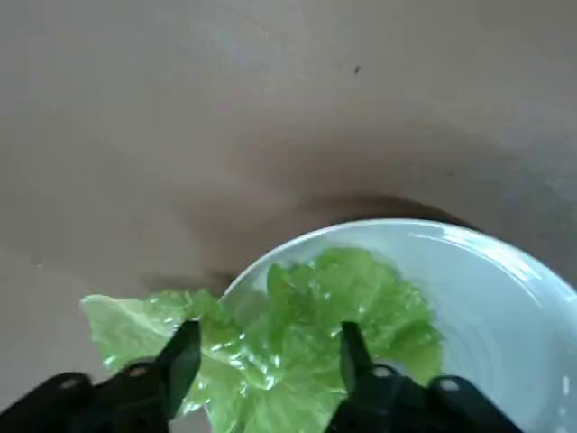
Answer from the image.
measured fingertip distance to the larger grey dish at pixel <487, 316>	4 in
